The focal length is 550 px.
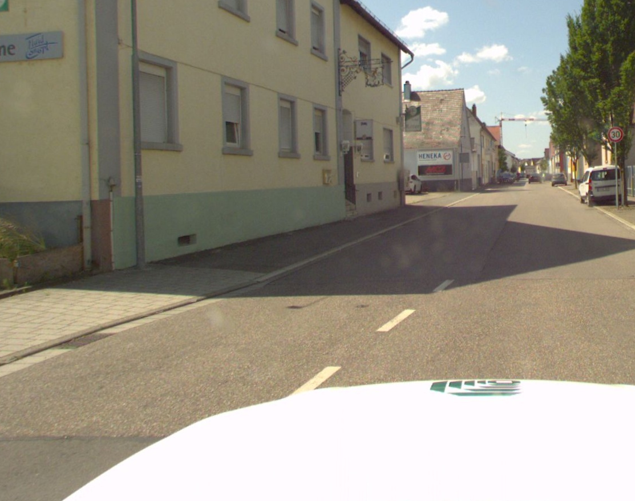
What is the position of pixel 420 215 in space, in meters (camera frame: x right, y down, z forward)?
(4.21, -1.38, 22.13)

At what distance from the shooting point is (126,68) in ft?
35.8

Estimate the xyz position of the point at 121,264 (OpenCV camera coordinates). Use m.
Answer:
(-3.19, 0.15, 11.03)

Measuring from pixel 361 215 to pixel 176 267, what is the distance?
10804mm

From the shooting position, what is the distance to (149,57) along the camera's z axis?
11325 millimetres

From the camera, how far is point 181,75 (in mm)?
12239

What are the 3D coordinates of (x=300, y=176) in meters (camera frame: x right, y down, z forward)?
(-0.37, -2.24, 17.31)

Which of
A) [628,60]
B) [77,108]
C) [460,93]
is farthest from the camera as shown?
[460,93]

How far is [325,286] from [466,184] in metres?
43.5

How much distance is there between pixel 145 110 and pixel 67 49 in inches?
66.8

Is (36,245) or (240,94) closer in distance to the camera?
(36,245)

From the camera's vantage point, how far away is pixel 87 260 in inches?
417

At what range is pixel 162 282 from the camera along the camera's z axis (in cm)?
984

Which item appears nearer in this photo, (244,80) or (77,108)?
(77,108)

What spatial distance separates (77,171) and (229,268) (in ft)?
9.60

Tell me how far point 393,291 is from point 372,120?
14.6 meters

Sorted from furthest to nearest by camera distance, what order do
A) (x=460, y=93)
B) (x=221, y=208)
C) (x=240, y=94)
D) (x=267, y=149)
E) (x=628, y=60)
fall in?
(x=460, y=93) → (x=628, y=60) → (x=267, y=149) → (x=240, y=94) → (x=221, y=208)

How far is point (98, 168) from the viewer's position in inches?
411

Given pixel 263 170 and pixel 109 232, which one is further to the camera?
pixel 263 170

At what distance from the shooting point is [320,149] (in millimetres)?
19100

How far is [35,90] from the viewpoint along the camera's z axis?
10728 millimetres

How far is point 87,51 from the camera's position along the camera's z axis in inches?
402

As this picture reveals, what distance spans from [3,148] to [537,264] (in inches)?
367
